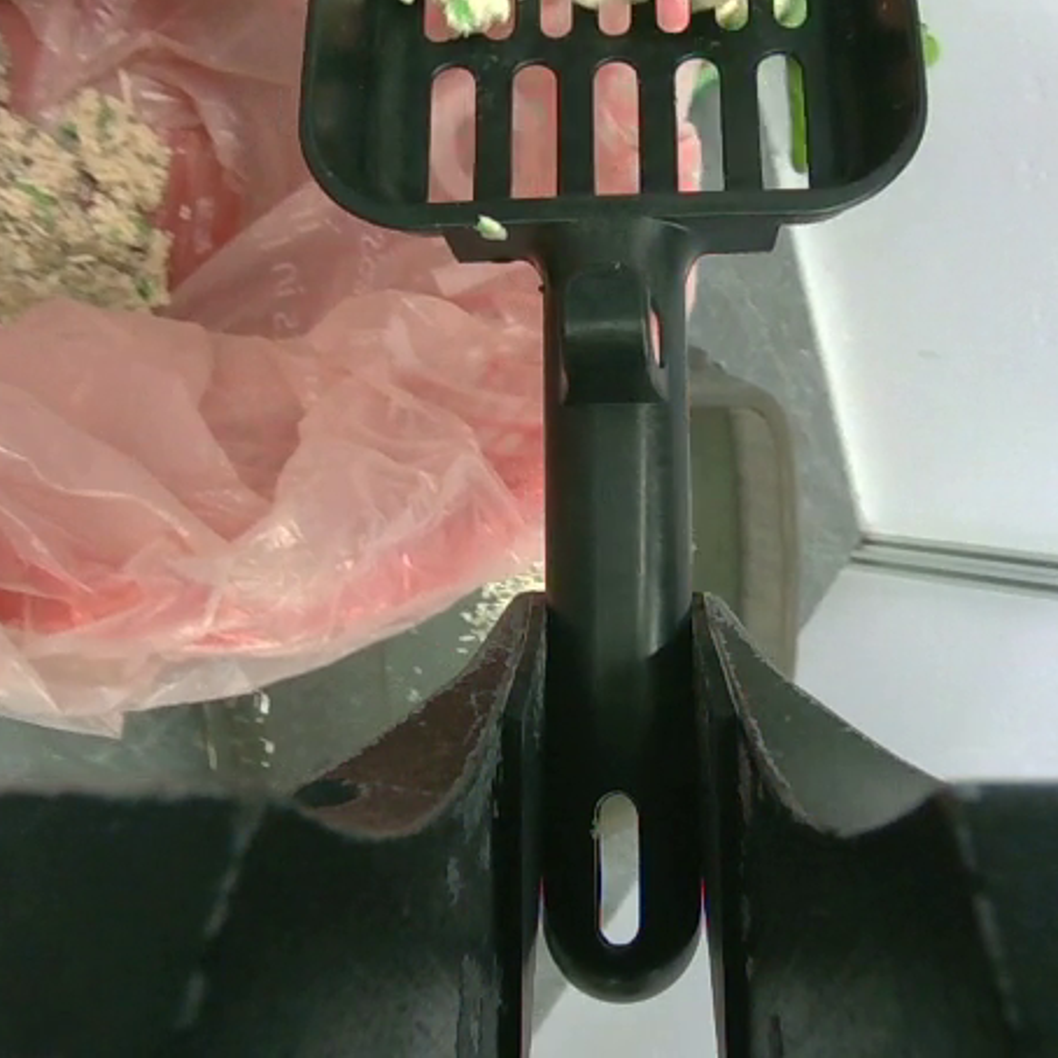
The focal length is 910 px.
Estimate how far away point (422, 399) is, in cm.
22.7
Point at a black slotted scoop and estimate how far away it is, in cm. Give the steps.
Location: (614, 255)
Edge pixels: (612, 36), (612, 998)
Size in the image = 998 - 36 = 962 px
True size ~ 15.5 cm
Distance from the camera = focal length * true size / size in the image = 910 * 15.5 / 962 = 14.7 cm
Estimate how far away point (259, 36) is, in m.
0.302
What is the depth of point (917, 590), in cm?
86.8
